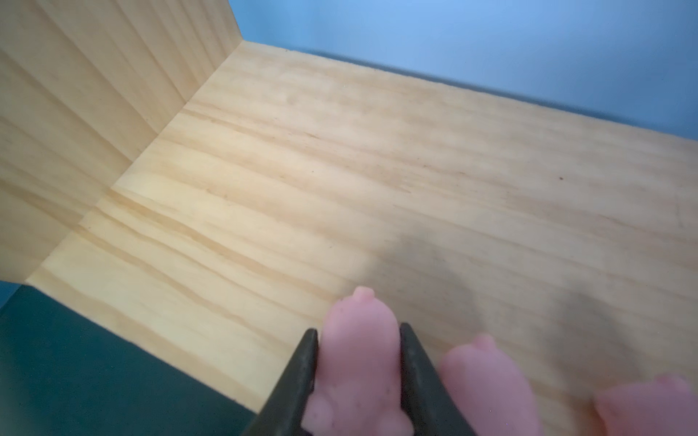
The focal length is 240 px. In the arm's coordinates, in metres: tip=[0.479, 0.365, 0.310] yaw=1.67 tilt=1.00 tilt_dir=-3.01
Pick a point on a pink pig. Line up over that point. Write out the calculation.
Pink pig: at (359, 362)
Going straight down, the gripper lands at: (348, 340)
Gap right in the picture ≈ 0.003 m
Gap up in the picture ≈ -0.006 m
Picture right, in the arm's axes = (cos(yaw), sin(yaw)) = (cos(1.67), sin(1.67)) = (-0.099, 0.995)
Picture up, in the arm's axes = (-sin(yaw), cos(yaw)) = (-0.995, -0.099)
Move = gap right · picture right + gap up · picture up = 0.003 · (-0.099, 0.995) + (-0.006) · (-0.995, -0.099) = (0.006, 0.004) m
Goal = tip + move = (0.479, 0.365) + (0.006, 0.004) = (0.485, 0.369) m
Distance to move = √(0.006² + 0.004²) = 0.007 m
Already lined up (within 0.02 m)? 0.007 < 0.02, so yes
